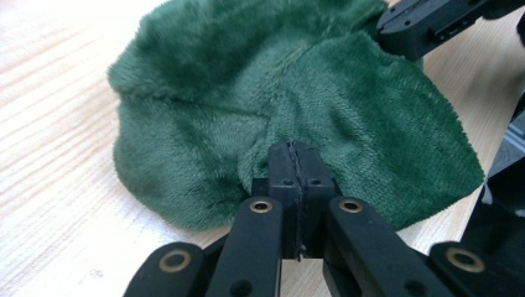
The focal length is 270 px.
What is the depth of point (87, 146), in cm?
14.3
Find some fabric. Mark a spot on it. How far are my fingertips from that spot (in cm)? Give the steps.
Where the fingertips would meet: pixel (285, 166), depth ≈ 11.4 cm
Fabric: pixel (243, 74), depth ≈ 12.5 cm
Forward = object depth - fingertip depth = 12.5 - 11.4 = 1.1 cm
Right of the fingertips ≈ -1.9 cm
Down from the fingertips ≈ -4.2 cm
Distance = √(forward² + right² + down²) = √(1.1² + (-1.9)² + (-4.2)²) = 4.7 cm
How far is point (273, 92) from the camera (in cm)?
11.7
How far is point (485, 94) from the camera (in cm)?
21.0
